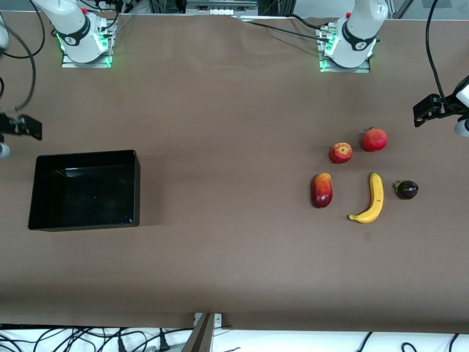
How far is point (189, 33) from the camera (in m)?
1.296
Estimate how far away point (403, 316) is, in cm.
96.9
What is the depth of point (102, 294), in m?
0.986
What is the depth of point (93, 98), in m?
1.211
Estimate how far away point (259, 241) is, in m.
1.041
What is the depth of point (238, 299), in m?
0.982
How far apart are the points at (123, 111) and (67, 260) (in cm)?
55.6
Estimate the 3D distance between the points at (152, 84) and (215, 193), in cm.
49.7
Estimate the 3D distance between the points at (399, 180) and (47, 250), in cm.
120.3
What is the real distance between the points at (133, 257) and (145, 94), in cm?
60.5
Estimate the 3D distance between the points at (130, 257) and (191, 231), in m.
0.210
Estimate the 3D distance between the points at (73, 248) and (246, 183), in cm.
60.9
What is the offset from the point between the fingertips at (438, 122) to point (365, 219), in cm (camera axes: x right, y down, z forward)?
0.5, 25.9, 34.2
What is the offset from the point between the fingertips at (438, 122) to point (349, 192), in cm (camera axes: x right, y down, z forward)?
-2.5, 17.2, 39.6
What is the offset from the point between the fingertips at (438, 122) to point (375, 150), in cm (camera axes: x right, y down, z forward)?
8.8, 2.7, 44.1
